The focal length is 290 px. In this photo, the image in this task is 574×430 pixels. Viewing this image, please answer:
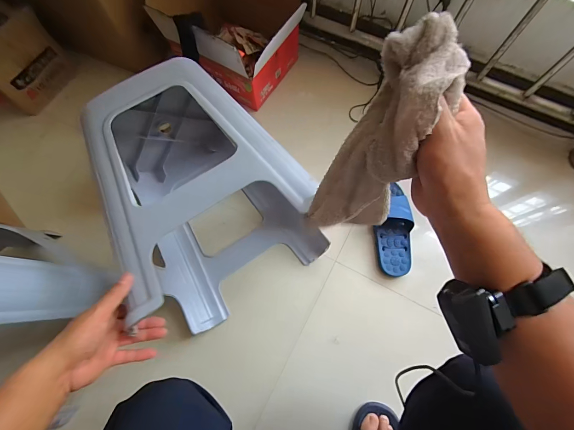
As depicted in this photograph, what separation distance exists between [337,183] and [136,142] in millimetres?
606

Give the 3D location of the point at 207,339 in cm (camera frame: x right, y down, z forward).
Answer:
(-20.1, 31.5, 74.2)

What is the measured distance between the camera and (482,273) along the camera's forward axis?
0.260 meters

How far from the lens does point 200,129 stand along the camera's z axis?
81.2cm

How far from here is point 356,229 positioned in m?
0.817

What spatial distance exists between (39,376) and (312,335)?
55.3cm

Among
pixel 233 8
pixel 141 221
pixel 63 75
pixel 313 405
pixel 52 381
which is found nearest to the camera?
pixel 52 381

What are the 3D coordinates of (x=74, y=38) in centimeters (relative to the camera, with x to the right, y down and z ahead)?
(-68.4, -56.8, 94.4)

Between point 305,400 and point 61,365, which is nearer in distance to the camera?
point 61,365

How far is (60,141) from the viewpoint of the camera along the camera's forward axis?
1.002 meters

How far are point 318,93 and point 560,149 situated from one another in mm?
866

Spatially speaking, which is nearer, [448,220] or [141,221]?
[448,220]

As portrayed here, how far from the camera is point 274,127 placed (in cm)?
121.4

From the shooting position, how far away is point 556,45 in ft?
2.469

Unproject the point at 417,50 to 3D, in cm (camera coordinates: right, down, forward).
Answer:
(11.5, -14.5, 25.9)

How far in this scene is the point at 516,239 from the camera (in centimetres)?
24.8

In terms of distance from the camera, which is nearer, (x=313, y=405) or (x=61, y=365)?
(x=61, y=365)

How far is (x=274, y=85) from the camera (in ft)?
3.178

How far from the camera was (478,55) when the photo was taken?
854 millimetres

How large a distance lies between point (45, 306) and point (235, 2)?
3.749 feet

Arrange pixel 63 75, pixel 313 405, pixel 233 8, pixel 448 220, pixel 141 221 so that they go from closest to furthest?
1. pixel 448 220
2. pixel 141 221
3. pixel 313 405
4. pixel 63 75
5. pixel 233 8

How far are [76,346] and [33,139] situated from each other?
36.78 inches

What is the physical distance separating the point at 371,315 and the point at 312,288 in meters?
0.161
